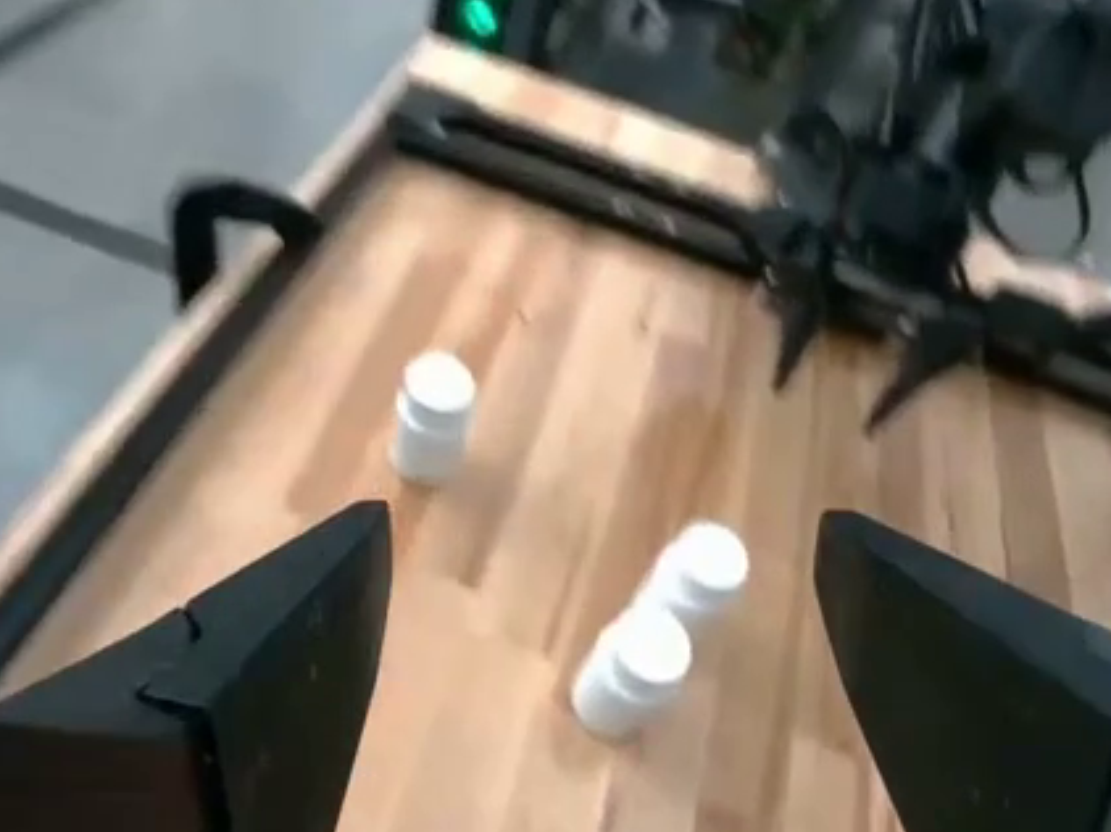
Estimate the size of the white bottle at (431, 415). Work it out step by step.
Actual size ≈ 7.6 cm
Edges: (419, 483), (444, 353)
Size in the image = √((444 - 419)² + (483 - 353)²) = 132 px
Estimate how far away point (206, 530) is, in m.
0.444
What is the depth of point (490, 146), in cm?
69.2
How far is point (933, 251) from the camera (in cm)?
46.9
